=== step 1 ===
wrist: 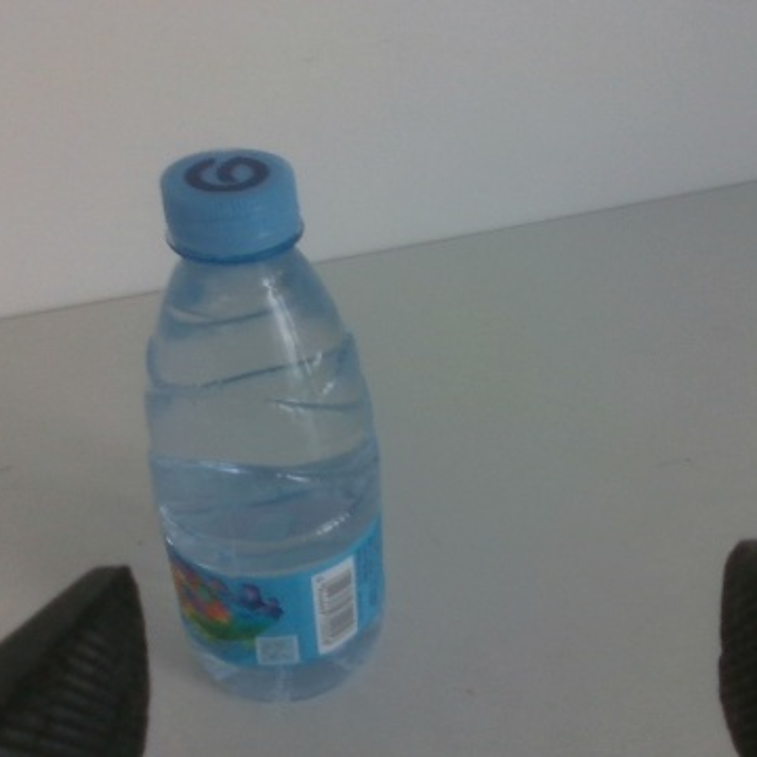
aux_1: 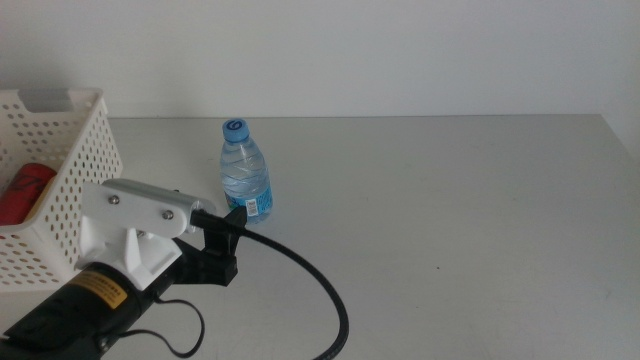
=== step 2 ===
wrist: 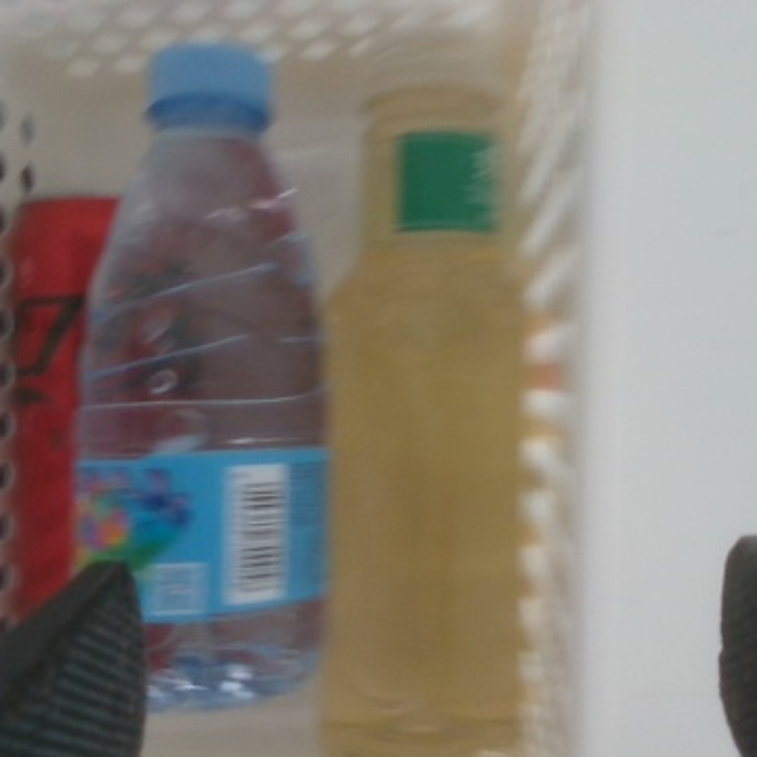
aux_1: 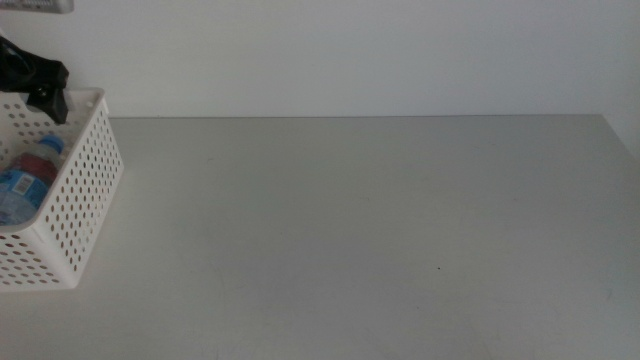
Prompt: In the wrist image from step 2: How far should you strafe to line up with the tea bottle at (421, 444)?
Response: left by 1 mm

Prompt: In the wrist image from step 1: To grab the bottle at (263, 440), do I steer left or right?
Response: left

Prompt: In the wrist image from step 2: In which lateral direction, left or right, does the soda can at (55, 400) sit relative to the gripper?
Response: left

